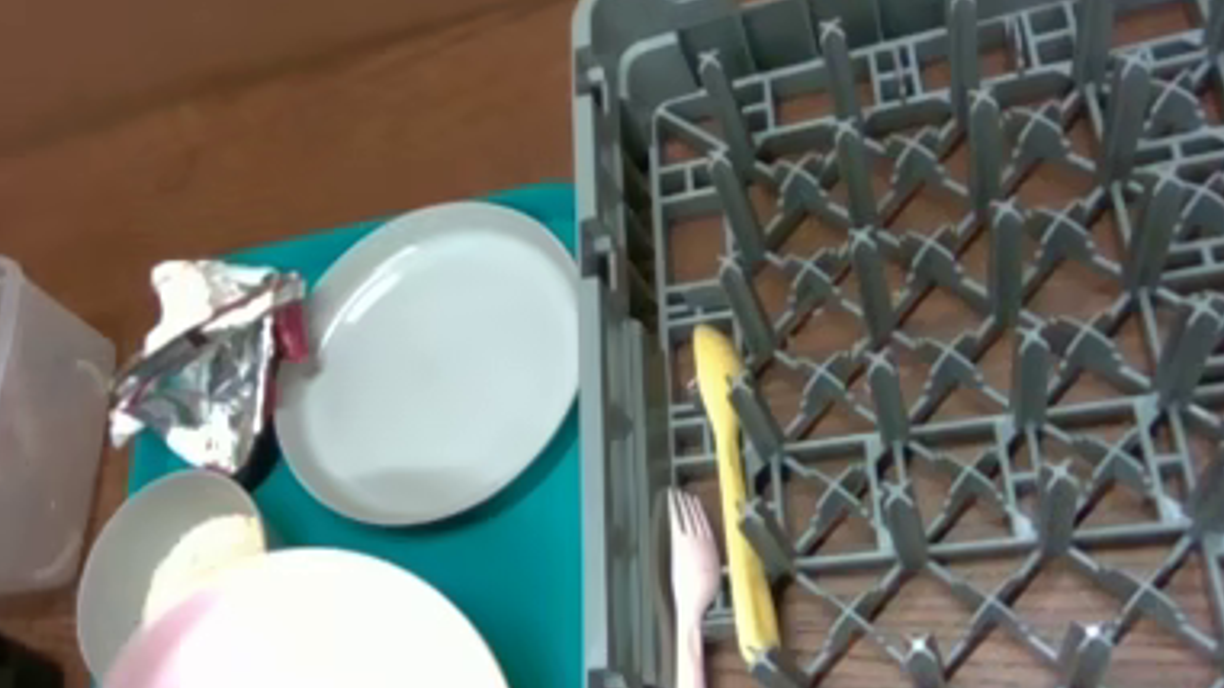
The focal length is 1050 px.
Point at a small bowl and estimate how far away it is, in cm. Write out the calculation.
Location: (194, 496)
Endpoints: (79, 615), (241, 489)
Size in the image = √((241 − 79)² + (615 − 489)²) = 205 px
Physical size ≈ 10.6 cm
Distance = focal length × physical size ÷ size in the image = 1050 × 10.6 ÷ 205 = 54.3 cm
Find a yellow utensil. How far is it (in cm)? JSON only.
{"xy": [714, 348], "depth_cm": 46.6}
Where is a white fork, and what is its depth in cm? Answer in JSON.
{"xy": [692, 544], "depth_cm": 44.3}
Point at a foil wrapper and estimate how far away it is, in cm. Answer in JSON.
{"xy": [194, 393], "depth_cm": 58.7}
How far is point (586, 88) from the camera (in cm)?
48.3
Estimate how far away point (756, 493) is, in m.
0.47
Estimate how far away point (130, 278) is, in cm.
70.3
